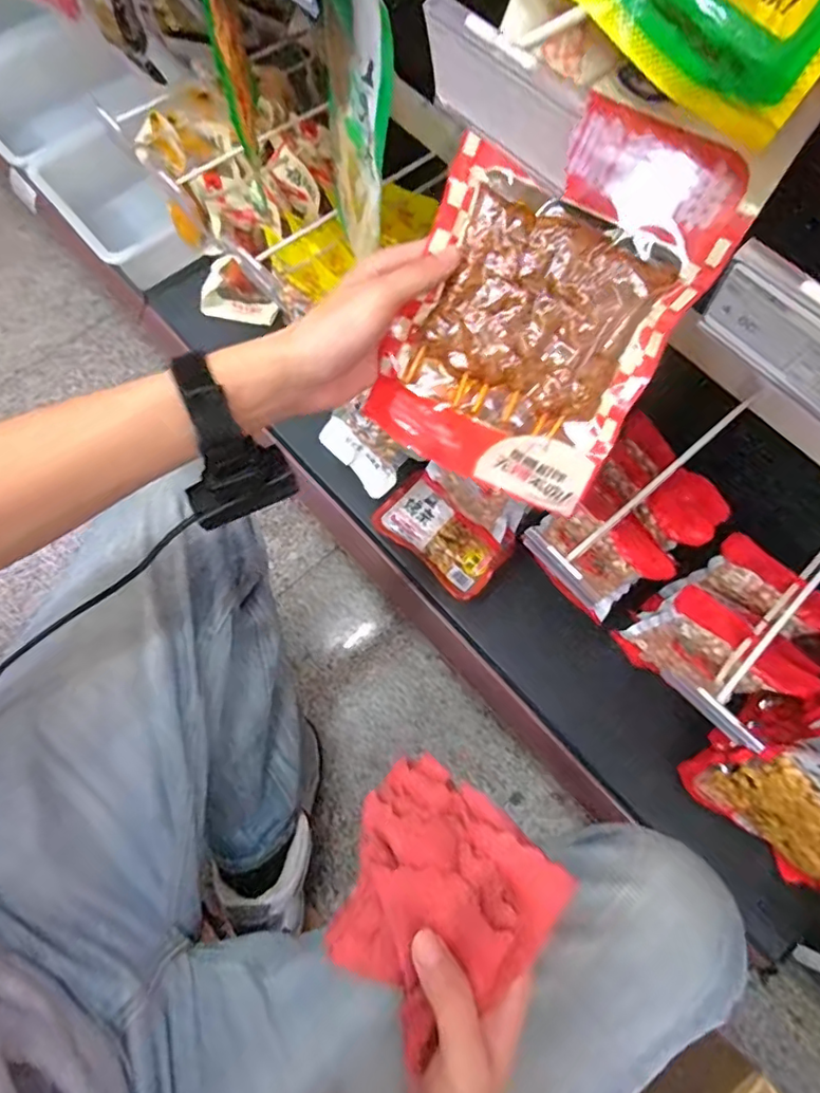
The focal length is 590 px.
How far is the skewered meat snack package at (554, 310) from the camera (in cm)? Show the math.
Opposite edges: (637, 110), (480, 483)
Actual span: about 24.5 cm
Apparent span = sqrt((637 - 480)^2 + (483 - 110)^2) = 405 px
Depth = focal length * actual span / apparent span = 590 * 24.5 / 405 = 35.7 cm
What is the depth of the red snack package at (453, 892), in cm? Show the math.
Opposite edges: (495, 804), (337, 966)
Actual span: about 11.9 cm
Apparent span = sqrt((495 - 337)^2 + (966 - 804)^2) = 226 px
Depth = focal length * actual span / apparent span = 590 * 11.9 / 226 = 31.1 cm
